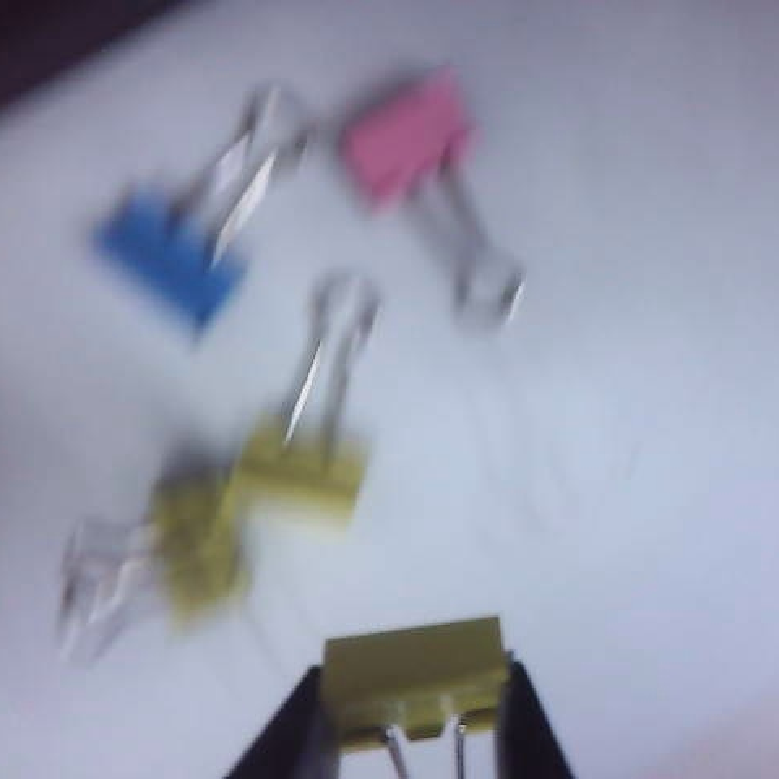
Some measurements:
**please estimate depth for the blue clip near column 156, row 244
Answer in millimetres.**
It's 149 millimetres away.

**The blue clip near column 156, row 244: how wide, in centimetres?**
I'd say 1.5 centimetres.

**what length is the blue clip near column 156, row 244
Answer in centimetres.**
Around 2.7 centimetres, longest side.

